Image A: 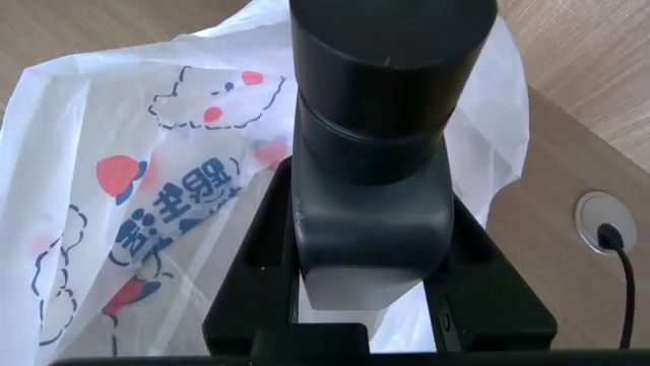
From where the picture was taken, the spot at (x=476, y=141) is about 15 cm away.
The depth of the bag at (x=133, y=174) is 20 cm.
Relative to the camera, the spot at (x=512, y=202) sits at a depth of 29 cm.
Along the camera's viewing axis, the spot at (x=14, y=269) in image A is 13 cm out.
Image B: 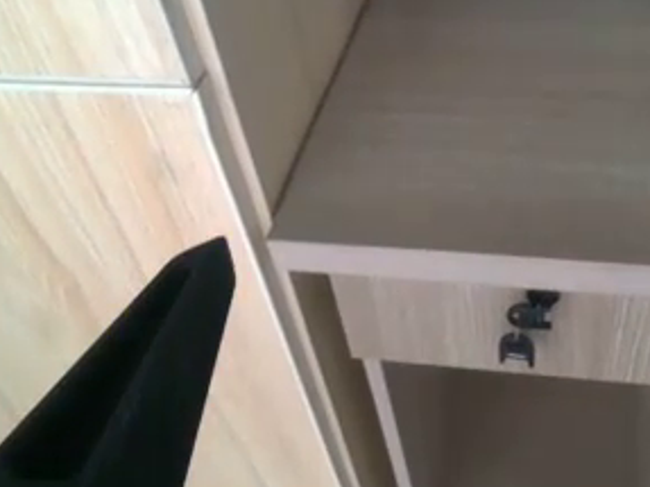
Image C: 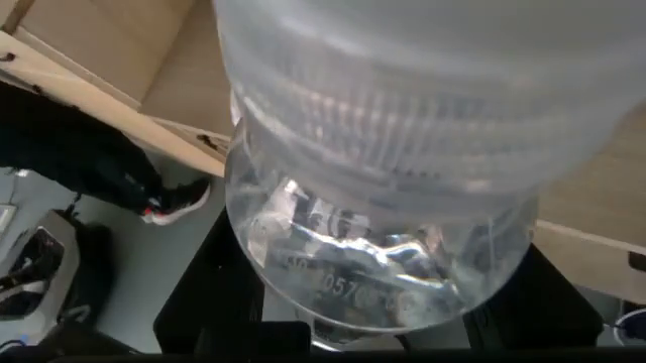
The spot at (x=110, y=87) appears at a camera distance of 69 cm.
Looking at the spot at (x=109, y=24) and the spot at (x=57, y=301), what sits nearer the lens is the spot at (x=109, y=24).
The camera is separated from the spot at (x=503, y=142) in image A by 15 cm.
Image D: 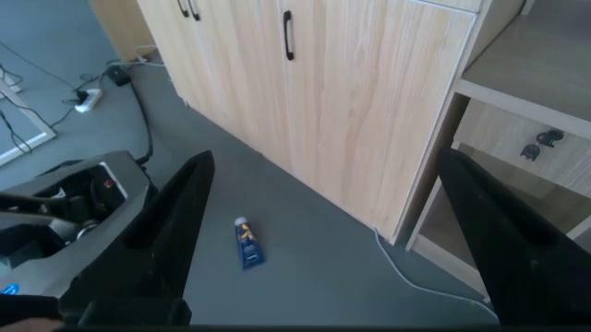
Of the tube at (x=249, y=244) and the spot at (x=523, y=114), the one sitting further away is the tube at (x=249, y=244).
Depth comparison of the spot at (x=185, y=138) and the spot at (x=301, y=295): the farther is the spot at (x=185, y=138).
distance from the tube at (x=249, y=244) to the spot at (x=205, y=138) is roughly 59 cm
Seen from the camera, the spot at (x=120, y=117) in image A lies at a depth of 18 cm.
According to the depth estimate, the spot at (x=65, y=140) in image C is 117 cm from the camera.
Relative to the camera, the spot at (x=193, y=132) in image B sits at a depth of 44 cm.
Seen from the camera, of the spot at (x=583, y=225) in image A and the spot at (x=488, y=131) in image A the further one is the spot at (x=583, y=225) in image A.
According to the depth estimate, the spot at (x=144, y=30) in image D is 171 cm from the camera.
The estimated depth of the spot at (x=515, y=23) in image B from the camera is 61 cm.
